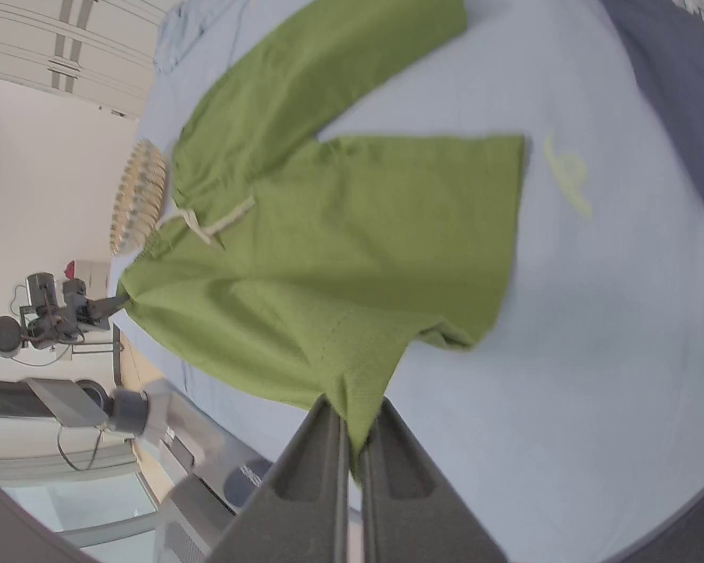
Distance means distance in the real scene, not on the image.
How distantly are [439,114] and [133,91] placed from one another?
242.1cm

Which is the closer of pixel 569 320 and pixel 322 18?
pixel 569 320

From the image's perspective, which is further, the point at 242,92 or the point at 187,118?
the point at 187,118

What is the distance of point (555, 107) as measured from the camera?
0.12 metres

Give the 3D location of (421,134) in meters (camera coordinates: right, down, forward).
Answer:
(0.051, -0.105, 0.178)

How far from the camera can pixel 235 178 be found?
0.933ft

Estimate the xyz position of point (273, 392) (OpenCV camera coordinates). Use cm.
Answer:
(-6.8, 9.7, 22.8)

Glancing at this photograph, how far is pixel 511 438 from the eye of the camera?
13.9 cm

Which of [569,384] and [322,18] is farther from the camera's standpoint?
[322,18]

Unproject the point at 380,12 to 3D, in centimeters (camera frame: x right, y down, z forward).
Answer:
(2.3, -20.7, 15.4)

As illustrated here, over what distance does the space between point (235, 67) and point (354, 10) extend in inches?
9.36

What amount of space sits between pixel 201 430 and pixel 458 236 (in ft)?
1.37

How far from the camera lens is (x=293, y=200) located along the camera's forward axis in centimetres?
23.2

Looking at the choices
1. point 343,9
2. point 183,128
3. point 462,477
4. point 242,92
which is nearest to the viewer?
point 462,477

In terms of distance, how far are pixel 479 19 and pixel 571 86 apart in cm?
9.6

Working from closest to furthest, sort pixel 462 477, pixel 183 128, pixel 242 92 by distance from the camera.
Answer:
pixel 462 477 < pixel 242 92 < pixel 183 128

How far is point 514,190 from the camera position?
0.14 meters

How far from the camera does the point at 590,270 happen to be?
12.0 centimetres

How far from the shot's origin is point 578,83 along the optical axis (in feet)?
0.37

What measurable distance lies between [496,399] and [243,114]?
1.162 ft

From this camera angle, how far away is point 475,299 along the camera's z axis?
150mm

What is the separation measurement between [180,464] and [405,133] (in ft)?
1.73

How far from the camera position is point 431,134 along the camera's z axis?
174 millimetres
